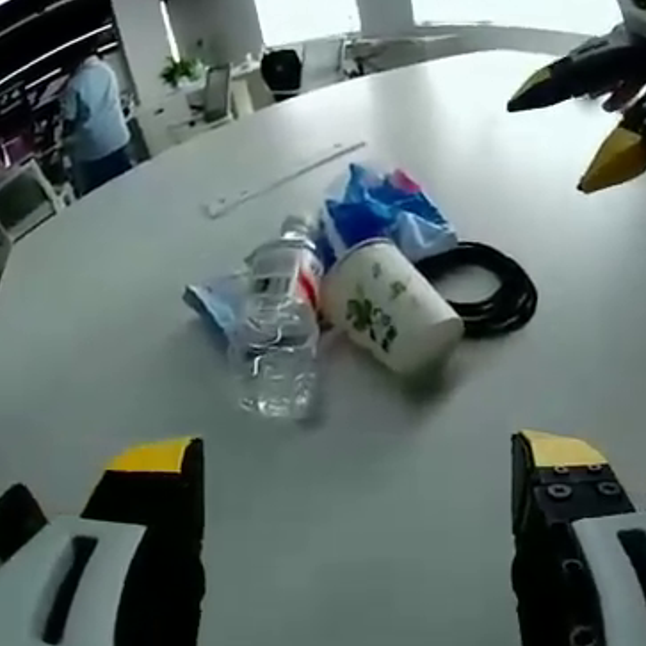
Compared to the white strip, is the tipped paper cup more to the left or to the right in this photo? right
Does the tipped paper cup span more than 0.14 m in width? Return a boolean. false
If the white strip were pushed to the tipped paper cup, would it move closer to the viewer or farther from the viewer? closer
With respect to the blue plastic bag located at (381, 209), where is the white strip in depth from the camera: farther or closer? farther
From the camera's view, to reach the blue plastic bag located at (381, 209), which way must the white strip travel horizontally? right
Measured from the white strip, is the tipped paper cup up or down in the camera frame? down
